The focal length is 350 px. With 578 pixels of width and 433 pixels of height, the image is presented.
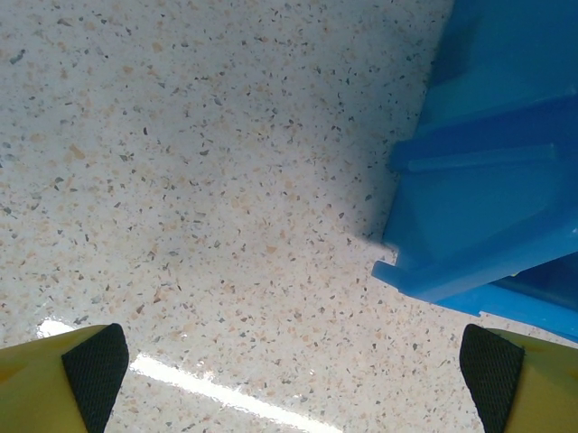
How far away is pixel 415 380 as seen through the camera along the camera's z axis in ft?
0.70

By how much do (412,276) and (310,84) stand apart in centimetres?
10.9

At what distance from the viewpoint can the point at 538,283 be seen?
0.657 ft

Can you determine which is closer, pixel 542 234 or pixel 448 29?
pixel 542 234

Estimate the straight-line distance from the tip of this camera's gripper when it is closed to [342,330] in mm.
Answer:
114

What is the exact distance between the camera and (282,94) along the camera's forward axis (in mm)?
180

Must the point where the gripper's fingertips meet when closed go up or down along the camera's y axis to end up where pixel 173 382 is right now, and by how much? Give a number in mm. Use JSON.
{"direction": "down", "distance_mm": 50}

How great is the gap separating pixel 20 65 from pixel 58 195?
57 mm

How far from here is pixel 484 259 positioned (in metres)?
0.12

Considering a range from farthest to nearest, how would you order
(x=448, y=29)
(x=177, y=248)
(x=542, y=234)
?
1. (x=448, y=29)
2. (x=177, y=248)
3. (x=542, y=234)

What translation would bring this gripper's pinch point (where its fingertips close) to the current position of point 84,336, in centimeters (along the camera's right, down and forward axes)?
(-4.9, -0.6, -1.2)

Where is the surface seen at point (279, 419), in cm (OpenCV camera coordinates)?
(-0.5, 11.2, 19.3)

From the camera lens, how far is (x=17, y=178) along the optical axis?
0.15 metres

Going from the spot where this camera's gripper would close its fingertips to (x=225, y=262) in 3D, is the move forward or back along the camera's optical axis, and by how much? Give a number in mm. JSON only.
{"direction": "forward", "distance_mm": 86}

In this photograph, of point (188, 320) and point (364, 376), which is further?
point (364, 376)

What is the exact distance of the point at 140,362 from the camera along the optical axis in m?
0.17

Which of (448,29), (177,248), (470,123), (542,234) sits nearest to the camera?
(542,234)

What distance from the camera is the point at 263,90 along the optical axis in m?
0.18

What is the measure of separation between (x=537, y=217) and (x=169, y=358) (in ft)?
0.55

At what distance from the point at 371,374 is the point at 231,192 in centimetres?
13.4

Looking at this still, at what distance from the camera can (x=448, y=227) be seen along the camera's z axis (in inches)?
5.73

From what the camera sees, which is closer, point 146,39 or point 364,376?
point 146,39

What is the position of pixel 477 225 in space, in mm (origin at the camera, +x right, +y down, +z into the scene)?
(70, 4, 130)

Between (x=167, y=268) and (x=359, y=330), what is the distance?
112 mm

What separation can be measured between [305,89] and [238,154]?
0.05 metres

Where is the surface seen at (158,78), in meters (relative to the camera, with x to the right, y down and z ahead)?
(-0.061, -0.064, 0.164)

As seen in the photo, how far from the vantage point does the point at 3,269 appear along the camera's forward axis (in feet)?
0.50
